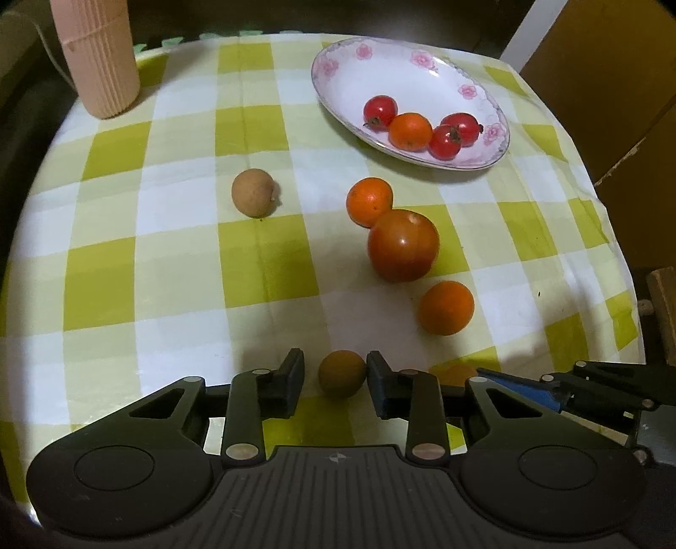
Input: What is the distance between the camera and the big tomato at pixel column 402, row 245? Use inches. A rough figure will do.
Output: 7 inches.
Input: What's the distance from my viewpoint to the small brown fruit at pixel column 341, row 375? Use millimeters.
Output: 154 millimeters.
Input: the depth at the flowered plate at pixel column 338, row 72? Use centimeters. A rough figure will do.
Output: 24 centimeters.
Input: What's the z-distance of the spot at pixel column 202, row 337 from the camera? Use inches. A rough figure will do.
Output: 6 inches.
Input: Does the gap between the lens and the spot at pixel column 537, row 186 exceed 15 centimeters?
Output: Yes.
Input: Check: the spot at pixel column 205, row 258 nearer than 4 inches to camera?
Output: No.
